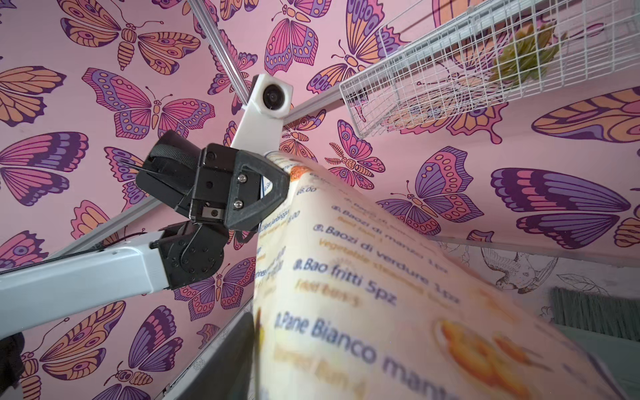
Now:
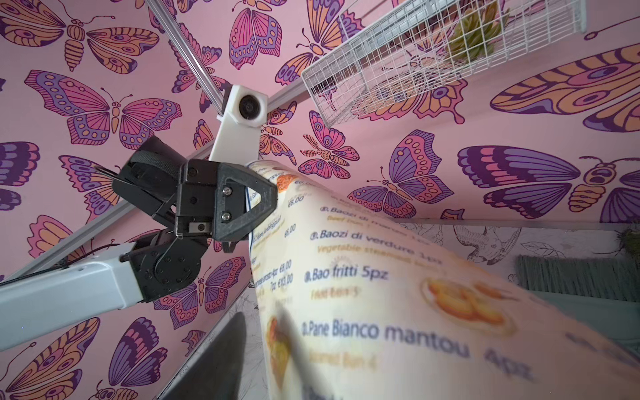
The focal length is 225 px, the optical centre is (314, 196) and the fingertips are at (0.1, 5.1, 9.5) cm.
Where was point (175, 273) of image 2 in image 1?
[200, 263]
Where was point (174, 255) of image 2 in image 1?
[198, 246]
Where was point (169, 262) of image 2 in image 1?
[193, 252]
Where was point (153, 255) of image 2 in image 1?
[180, 244]
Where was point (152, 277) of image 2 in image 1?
[178, 266]
